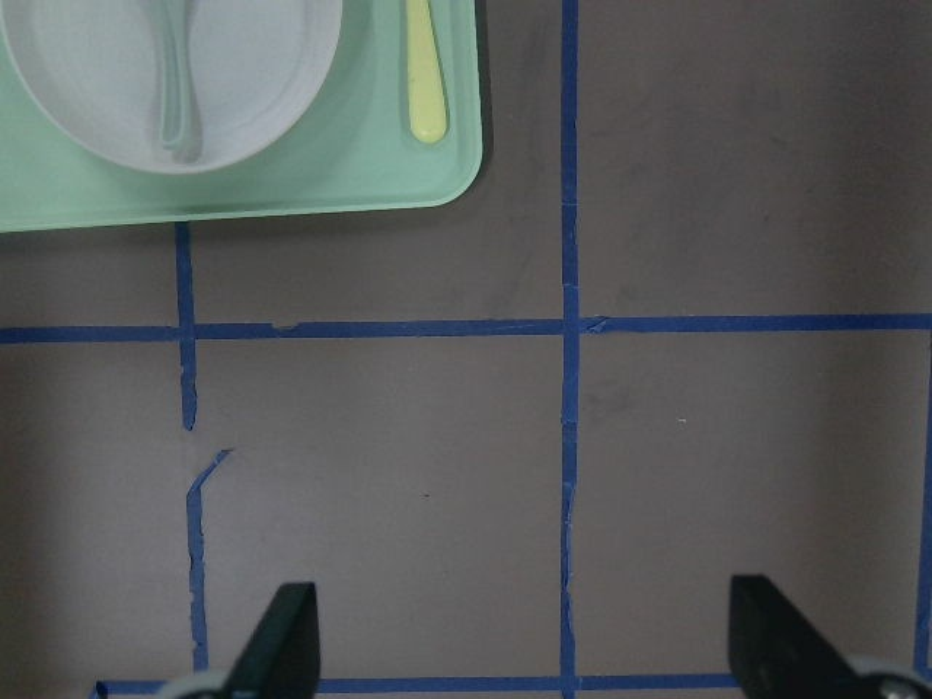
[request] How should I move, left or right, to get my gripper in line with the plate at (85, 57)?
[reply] Left.
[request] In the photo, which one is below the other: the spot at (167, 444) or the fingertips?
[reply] The fingertips.
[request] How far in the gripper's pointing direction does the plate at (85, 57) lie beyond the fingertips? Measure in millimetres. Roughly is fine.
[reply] Approx. 268 millimetres.
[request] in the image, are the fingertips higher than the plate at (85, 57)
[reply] No.
